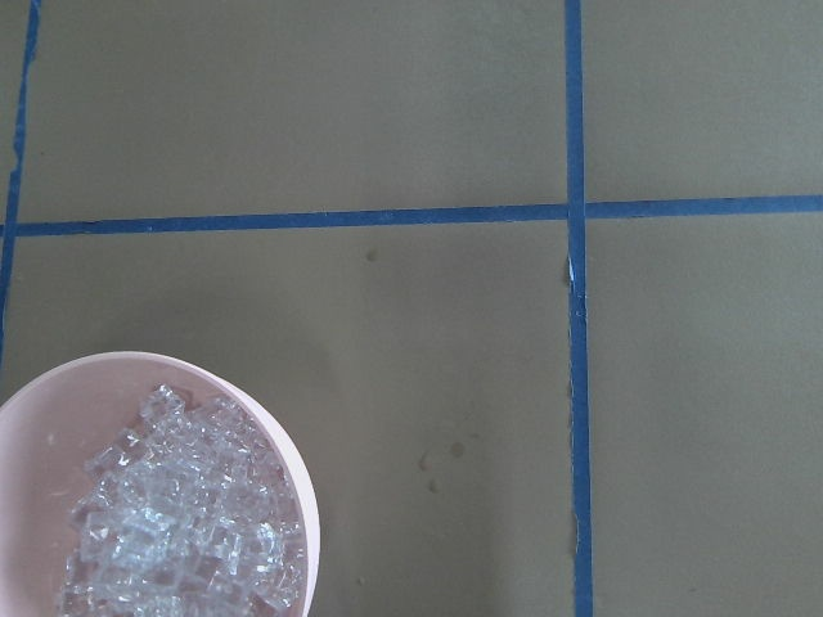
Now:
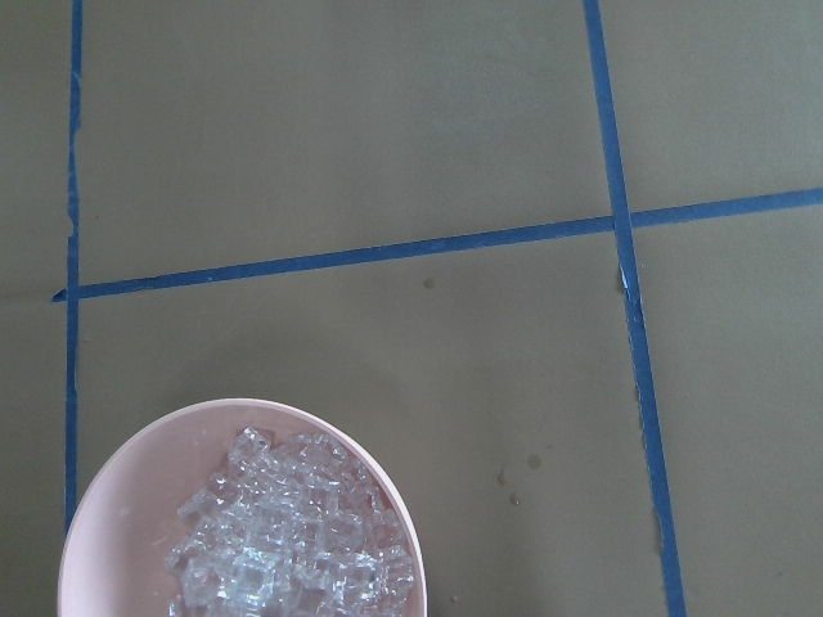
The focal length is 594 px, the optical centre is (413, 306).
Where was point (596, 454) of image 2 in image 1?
[521, 448]
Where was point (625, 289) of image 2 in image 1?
[571, 282]
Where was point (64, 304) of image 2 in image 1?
[1, 239]
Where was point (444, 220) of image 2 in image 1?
[395, 191]
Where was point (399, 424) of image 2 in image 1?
[325, 398]
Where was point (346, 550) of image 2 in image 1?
[248, 521]
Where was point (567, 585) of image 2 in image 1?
[476, 579]
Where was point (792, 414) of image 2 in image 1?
[726, 428]
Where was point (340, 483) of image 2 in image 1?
[250, 452]
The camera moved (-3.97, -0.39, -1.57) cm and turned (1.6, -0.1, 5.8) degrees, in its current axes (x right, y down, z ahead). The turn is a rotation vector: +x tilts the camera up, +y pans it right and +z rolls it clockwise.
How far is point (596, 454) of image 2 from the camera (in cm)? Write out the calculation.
Same point in image 1: (521, 448)
Lens distortion: small
Corrected for the turn = (521, 448) rotated by (-1.6, 0.1, -5.8) degrees = (538, 454)
Parallax in x = 538 - 596 = -58 px
Pixels from centre = 538 - 413 = 125 px
Depth = (focal length * move right - pixels from centre * move ahead) / parallax = (594 * (-3.97) - 125 * (-1.57)) / (-58) = (-2358.18 - (-196.25)) / (-58) = -2161.93 / (-58) = 37.3 cm
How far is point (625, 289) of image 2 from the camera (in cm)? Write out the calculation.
Same point in image 1: (571, 282)
Lens distortion: small
Corrected for the turn = (571, 282) rotated by (-1.6, 0.1, -5.8) degrees = (570, 283)
Parallax in x = 570 - 625 = -55 px
Pixels from centre = 570 - 413 = 157 px
Depth = (focal length * move right - pixels from centre * move ahead) / parallax = (594 * (-3.97) - 157 * (-1.57)) / (-55) = (-2358.18 - (-246.49)) / (-55) = -2111.69 / (-55) = 38.4 cm
